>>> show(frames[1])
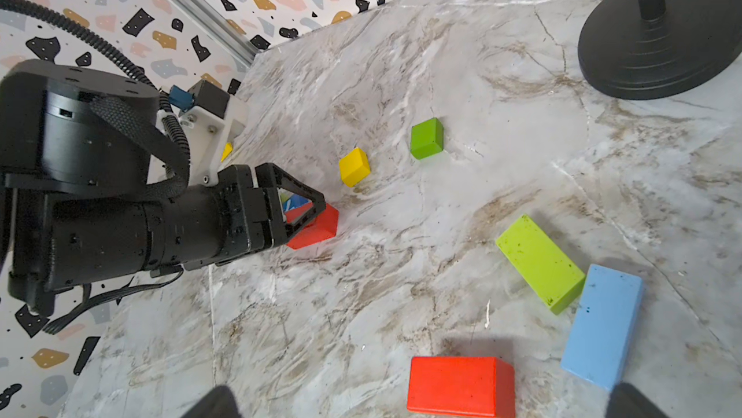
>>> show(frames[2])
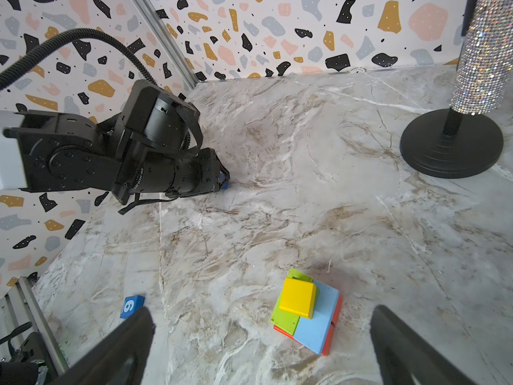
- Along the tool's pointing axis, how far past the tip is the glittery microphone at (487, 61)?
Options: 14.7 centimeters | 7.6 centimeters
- 14.7 centimeters
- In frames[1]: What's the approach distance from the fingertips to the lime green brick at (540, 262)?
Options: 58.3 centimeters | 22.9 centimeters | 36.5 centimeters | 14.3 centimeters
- 14.3 centimeters
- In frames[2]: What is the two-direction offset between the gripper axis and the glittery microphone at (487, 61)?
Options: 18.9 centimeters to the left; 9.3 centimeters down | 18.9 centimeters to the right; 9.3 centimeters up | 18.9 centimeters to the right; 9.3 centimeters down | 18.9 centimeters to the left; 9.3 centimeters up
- 18.9 centimeters to the right; 9.3 centimeters up
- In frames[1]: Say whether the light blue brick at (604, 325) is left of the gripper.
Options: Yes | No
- No
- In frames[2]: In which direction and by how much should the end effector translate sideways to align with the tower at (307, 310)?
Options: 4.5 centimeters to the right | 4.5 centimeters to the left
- 4.5 centimeters to the right
